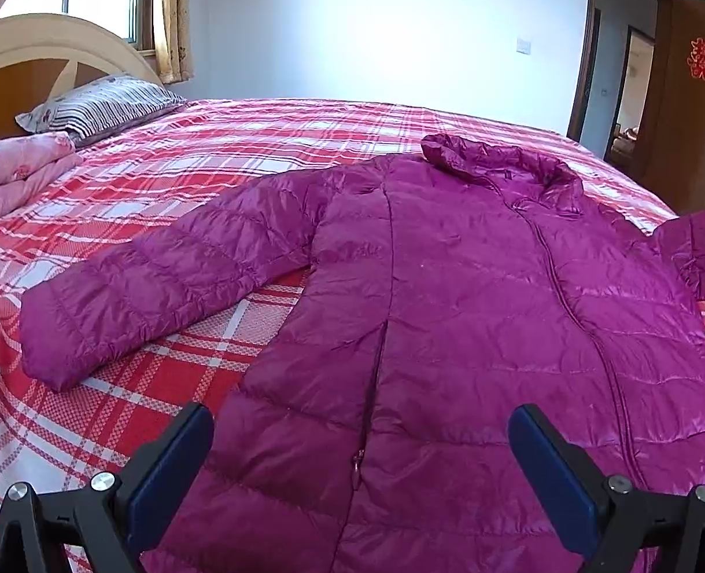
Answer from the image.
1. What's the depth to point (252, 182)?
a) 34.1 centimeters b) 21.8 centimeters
a)
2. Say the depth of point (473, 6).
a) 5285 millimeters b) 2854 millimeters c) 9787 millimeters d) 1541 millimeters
d)
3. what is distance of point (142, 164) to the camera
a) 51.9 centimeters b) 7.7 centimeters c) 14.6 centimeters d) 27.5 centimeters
a)
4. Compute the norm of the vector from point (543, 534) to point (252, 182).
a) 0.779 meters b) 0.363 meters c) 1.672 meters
b)
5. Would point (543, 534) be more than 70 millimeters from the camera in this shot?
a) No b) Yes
b)
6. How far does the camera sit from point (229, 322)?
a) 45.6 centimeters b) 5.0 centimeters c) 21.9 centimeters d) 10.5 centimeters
c)
